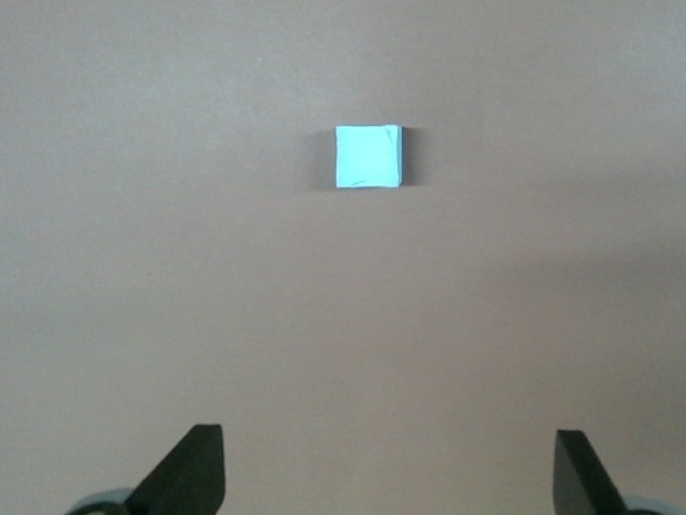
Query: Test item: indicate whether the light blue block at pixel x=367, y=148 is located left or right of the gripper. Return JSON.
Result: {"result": "left"}
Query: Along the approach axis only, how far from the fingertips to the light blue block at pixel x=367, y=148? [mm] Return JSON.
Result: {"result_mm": 393}
